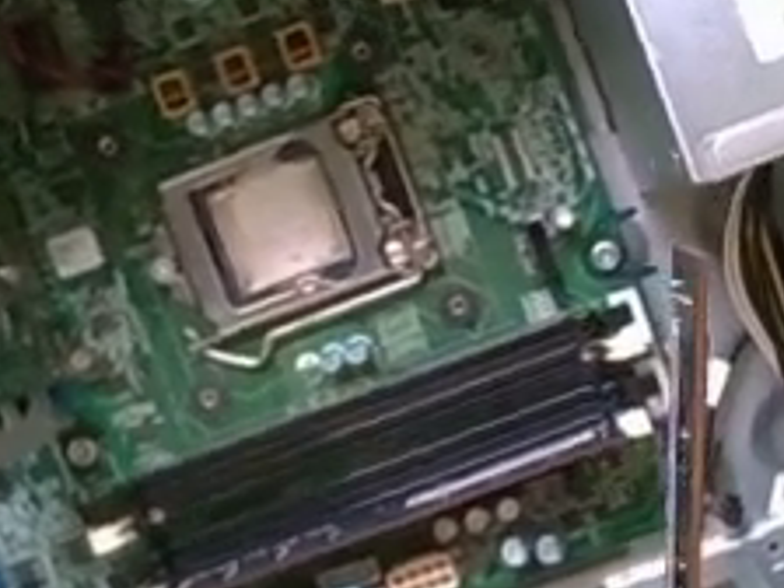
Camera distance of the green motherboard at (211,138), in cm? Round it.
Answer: ~38 centimeters
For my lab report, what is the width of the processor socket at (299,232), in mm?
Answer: ~66 millimeters
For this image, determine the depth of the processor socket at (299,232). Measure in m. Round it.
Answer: ~0.38 meters
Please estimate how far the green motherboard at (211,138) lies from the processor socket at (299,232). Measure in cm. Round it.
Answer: ~4 centimeters
